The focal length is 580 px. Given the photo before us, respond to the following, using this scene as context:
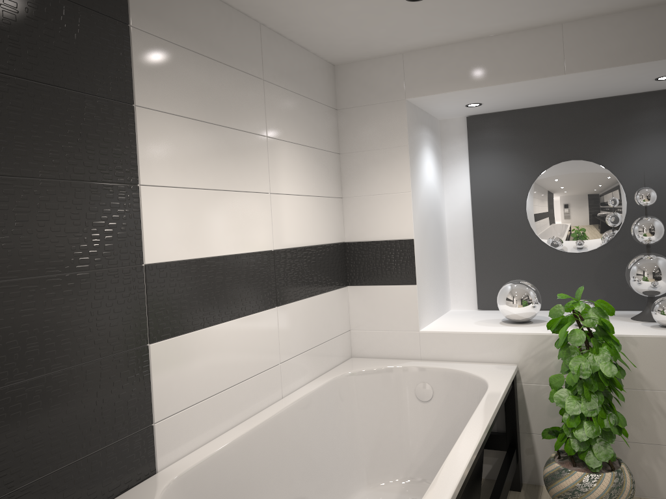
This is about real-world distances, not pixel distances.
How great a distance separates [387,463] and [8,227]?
8.13 feet

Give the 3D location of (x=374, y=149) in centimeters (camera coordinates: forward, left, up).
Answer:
(356, -26, 50)

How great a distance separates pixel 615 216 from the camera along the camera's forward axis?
373 cm

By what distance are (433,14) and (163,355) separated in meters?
2.05

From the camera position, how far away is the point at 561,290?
3896mm

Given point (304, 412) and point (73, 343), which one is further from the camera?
point (304, 412)

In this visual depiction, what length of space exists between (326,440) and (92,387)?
4.98ft

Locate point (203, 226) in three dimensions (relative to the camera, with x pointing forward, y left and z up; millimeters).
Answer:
(2338, 524, 17)

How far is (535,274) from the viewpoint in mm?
3963

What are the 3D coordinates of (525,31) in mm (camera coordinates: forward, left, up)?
(3173, -1058, 1097)

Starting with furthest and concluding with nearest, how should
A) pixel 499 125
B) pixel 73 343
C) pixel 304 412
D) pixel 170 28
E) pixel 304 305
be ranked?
pixel 499 125, pixel 304 305, pixel 304 412, pixel 170 28, pixel 73 343

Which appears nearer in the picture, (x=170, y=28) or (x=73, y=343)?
(x=73, y=343)

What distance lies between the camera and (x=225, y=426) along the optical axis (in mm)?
2398

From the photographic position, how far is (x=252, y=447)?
2399mm

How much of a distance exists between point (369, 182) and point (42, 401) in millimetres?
2343

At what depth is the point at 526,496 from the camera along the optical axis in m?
3.08

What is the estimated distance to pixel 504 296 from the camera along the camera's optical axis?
11.4 ft

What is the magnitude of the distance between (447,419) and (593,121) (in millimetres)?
2148

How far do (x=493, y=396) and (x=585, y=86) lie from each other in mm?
1930

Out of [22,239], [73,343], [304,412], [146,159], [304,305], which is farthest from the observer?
[304,305]

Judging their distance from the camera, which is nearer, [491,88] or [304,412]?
[304,412]

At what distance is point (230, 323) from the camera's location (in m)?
2.47

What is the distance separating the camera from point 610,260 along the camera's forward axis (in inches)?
148
